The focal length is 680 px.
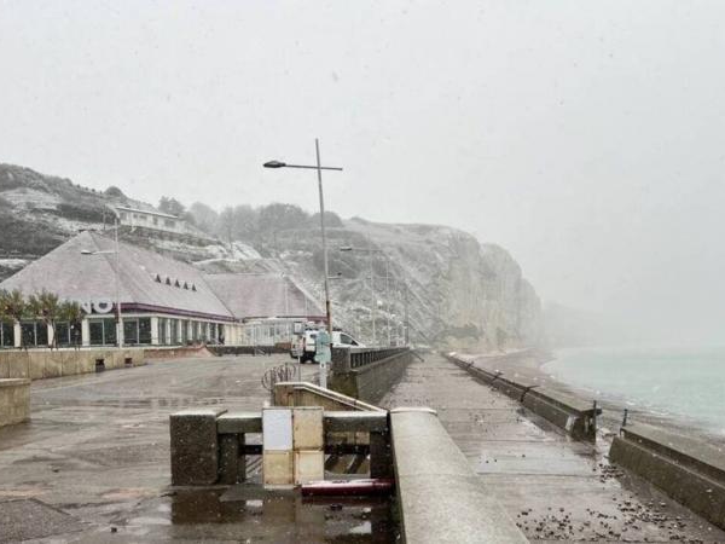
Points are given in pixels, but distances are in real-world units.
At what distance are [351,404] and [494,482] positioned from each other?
3.88 metres

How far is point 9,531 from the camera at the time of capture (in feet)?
20.4

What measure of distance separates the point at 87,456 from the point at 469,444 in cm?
741

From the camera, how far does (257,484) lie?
772 cm

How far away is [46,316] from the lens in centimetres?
5348

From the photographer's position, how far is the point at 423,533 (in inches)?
143

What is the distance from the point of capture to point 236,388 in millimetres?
24662

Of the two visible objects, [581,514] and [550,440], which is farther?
[550,440]

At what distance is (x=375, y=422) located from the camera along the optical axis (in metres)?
7.45

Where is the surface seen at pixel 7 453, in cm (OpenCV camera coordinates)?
(-559, 287, 1054)

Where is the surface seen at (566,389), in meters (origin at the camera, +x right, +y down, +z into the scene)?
(15.11, 8.76, 50.46)

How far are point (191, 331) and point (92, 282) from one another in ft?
42.3

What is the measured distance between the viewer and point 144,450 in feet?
35.5

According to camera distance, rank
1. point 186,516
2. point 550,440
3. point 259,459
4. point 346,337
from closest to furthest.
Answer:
point 186,516, point 259,459, point 550,440, point 346,337

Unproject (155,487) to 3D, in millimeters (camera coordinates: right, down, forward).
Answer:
(-2442, 2543, 7910)

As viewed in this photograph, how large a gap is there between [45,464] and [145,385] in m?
18.1

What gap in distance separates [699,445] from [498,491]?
278 centimetres

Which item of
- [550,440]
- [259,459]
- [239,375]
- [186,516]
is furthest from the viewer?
[239,375]

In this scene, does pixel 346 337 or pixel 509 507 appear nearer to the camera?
pixel 509 507

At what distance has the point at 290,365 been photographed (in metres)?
34.9

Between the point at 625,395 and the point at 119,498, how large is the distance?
55855mm

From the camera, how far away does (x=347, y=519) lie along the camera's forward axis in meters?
6.40

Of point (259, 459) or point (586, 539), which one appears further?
point (259, 459)
